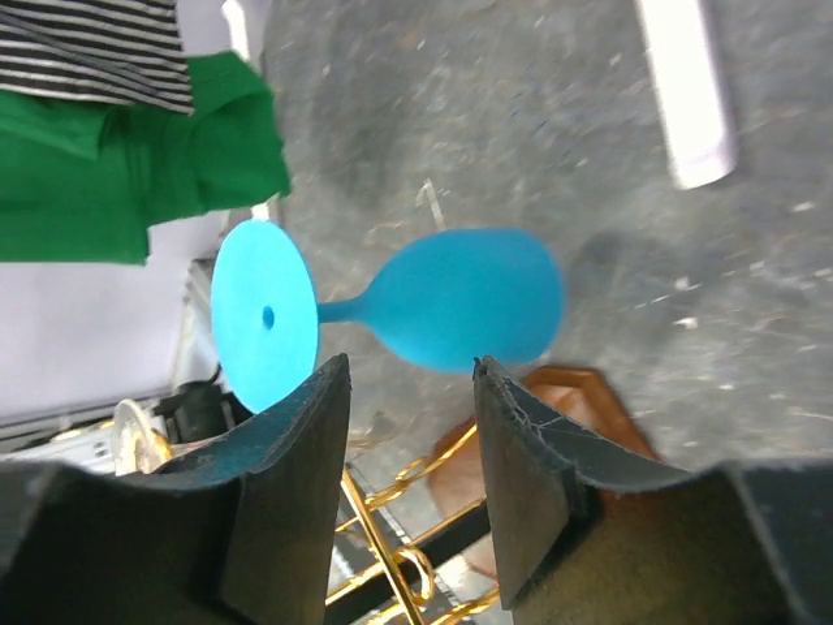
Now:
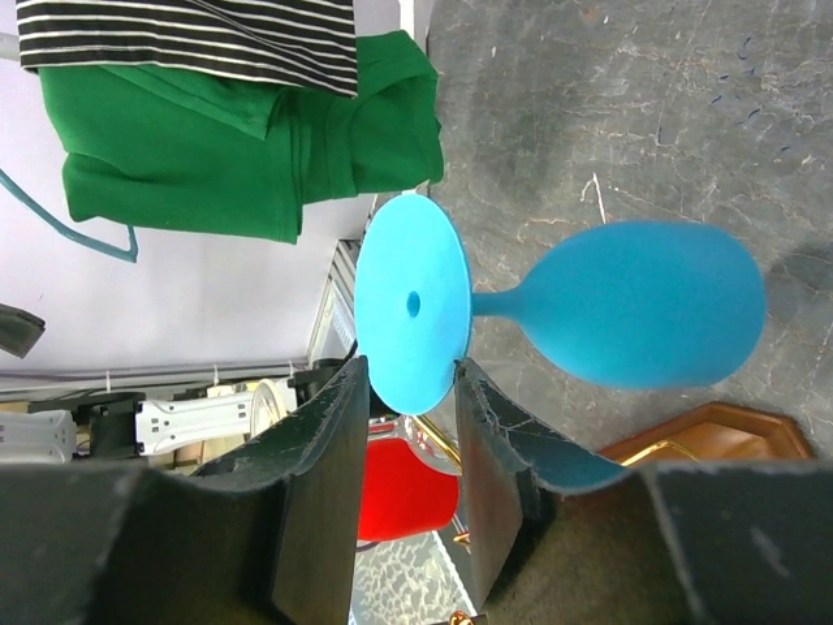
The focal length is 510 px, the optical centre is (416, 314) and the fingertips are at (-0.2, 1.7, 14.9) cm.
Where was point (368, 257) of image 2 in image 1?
[222, 278]
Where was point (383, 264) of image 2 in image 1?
[236, 283]
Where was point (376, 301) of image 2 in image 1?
[233, 319]
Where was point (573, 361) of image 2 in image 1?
[420, 352]
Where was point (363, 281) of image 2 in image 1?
[219, 301]
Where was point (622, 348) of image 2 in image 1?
[458, 336]
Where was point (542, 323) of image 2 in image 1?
[389, 323]
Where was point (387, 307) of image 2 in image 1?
[244, 324]
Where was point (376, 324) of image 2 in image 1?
[235, 341]
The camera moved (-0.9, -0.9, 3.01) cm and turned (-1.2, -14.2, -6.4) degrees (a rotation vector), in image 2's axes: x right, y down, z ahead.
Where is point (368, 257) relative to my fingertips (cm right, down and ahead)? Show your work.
Match in image 1: (222, 278)
Lens distortion: small
With the camera's turn undone = (222, 278) rotated by (1.2, 14.2, 6.4) degrees = (362, 256)
Shift in x = 362 - 368 = -6 px, too small to triangulate
Depth ~ 19.5 cm
Right of the camera = (x - centre x) * depth / focal length = (368 - 416) * 19.5 / 510 = -1.8 cm
Down from the camera = (y - centre y) * depth / focal length = (257 - 314) * 19.5 / 510 = -2.2 cm
From the fingertips = (right, down, depth) - fingertips = (-1.8, -2.2, 19.5) - (-0.2, 1.7, 14.9) = (-1.6, -3.9, 4.6) cm
If I closed now, would that point be between the fingertips? no
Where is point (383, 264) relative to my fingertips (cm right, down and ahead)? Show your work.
Match in image 1: (236, 283)
Lens distortion: too large to triangulate
Depth ~ 18.7 cm
Right of the camera = (x - centre x) * depth / focal length = (383 - 416) * 18.7 / 510 = -1.2 cm
Down from the camera = (y - centre y) * depth / focal length = (264 - 314) * 18.7 / 510 = -1.8 cm
From the fingertips = (right, down, depth) - fingertips = (-1.2, -1.8, 18.7) - (-0.2, 1.7, 14.9) = (-1.0, -3.5, 3.8) cm
If I closed now, would that point be between the fingertips? no
